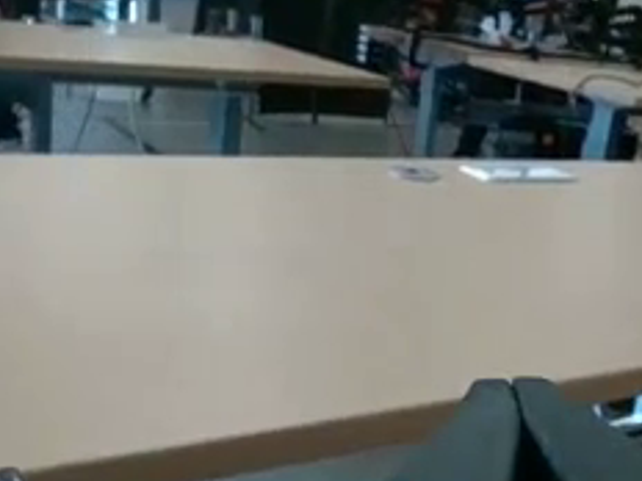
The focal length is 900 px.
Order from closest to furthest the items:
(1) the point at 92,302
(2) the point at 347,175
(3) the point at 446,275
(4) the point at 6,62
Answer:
(1) the point at 92,302 → (3) the point at 446,275 → (2) the point at 347,175 → (4) the point at 6,62

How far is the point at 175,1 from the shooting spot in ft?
17.267

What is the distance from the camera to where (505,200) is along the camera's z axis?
119.1 cm

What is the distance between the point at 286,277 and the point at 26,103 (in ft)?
8.589

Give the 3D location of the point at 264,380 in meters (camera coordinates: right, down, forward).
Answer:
(-0.035, 0.093, 0.602)

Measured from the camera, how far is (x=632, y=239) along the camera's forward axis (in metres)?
1.063

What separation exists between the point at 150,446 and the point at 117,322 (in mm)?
176

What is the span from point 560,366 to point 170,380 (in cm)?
28.9

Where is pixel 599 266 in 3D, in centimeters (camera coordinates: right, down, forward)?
(30.2, 2.8, 94.1)

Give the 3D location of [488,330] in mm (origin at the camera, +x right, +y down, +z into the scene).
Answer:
(139, 74, 725)

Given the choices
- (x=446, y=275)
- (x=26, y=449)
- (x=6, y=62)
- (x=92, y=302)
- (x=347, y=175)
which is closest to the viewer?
(x=26, y=449)

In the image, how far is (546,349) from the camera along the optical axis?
27.41 inches

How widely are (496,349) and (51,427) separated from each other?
332 millimetres

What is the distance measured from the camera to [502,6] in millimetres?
3629

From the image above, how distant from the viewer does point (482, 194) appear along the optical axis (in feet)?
3.993

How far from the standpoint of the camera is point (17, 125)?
3.242m

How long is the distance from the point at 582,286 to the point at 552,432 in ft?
2.693

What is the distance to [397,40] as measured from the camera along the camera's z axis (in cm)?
380.3

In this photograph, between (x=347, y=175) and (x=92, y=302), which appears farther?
(x=347, y=175)

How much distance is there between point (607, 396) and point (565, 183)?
2.400 feet

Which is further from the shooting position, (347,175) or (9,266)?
(347,175)

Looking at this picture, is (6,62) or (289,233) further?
(6,62)

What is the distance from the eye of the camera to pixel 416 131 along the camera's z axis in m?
3.691
